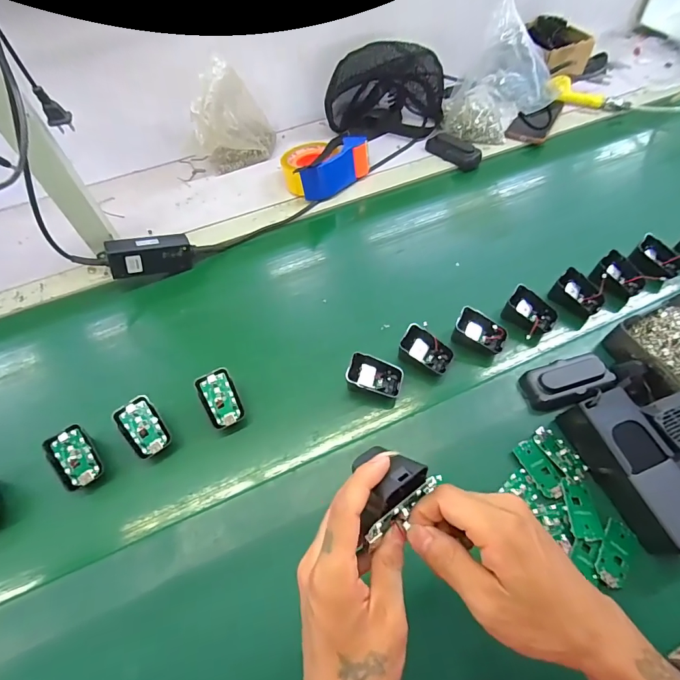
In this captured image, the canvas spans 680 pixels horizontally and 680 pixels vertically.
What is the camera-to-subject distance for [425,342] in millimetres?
522

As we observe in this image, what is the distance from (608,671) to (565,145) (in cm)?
88.7

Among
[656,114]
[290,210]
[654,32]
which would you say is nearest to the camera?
[290,210]

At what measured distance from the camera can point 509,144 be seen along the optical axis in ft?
2.604

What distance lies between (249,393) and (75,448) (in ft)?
0.987

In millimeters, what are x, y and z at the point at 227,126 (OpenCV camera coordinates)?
(-203, -386, 708)

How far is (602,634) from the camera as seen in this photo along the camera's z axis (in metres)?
0.223

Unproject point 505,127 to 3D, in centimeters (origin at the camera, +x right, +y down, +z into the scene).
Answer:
(33.1, -42.3, 78.1)

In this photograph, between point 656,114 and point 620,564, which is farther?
point 656,114

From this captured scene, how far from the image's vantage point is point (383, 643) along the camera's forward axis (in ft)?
0.728

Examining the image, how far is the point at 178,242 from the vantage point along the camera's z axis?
0.609 metres

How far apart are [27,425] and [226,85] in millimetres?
626

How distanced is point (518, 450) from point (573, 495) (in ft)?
0.225

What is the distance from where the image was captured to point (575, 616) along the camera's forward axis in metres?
0.220

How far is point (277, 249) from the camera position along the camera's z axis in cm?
72.9

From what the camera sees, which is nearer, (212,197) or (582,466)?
(582,466)

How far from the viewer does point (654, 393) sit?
47.6 cm

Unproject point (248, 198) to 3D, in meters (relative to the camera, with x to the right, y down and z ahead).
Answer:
(-0.170, -0.263, 0.730)

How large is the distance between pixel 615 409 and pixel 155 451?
513mm

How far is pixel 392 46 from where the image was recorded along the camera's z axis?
71.6cm

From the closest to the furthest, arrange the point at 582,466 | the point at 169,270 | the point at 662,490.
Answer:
1. the point at 662,490
2. the point at 582,466
3. the point at 169,270

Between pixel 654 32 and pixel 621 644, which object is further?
pixel 654 32

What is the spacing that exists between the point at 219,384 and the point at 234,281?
11.07 inches
